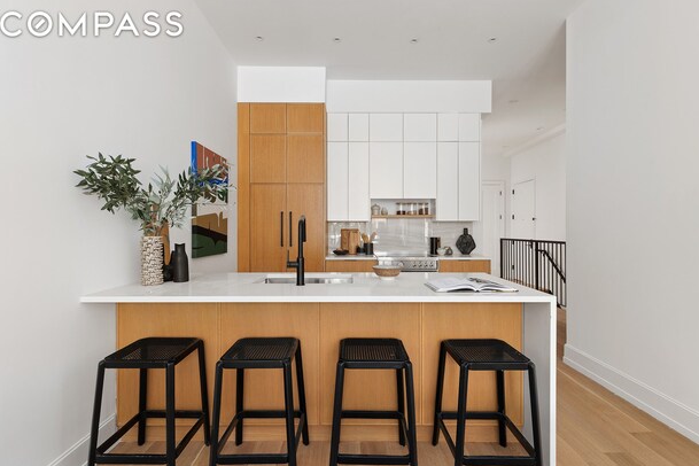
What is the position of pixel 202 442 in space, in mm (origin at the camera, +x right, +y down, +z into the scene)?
(-812, 1156, 2117)

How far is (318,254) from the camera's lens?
4.49 metres

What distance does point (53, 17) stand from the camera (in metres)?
1.71

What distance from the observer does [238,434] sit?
2.08 metres

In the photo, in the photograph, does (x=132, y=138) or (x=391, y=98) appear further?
(x=391, y=98)

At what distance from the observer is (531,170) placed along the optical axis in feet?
26.7

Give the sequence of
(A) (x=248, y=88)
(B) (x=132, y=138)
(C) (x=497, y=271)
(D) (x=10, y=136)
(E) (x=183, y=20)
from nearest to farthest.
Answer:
(D) (x=10, y=136) → (B) (x=132, y=138) → (E) (x=183, y=20) → (A) (x=248, y=88) → (C) (x=497, y=271)

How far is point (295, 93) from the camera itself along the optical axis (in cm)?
448

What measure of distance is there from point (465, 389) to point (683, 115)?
6.92 ft

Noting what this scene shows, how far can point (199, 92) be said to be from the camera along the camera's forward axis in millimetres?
3320

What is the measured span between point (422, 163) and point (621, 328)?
2794 millimetres

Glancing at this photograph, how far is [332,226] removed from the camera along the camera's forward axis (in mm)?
5111

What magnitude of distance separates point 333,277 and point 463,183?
9.68ft

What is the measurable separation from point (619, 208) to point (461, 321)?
1671 mm

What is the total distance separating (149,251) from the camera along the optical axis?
82.4 inches

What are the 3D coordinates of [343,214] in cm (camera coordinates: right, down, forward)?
(-7, -24, 482)

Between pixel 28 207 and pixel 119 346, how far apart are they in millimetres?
889

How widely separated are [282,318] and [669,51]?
2838 millimetres

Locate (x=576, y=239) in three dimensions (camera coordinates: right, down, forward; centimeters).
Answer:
(194, 5, 333)

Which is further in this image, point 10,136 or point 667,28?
point 667,28

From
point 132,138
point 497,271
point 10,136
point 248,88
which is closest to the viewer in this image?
point 10,136

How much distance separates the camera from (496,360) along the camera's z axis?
170 centimetres

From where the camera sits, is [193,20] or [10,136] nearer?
[10,136]
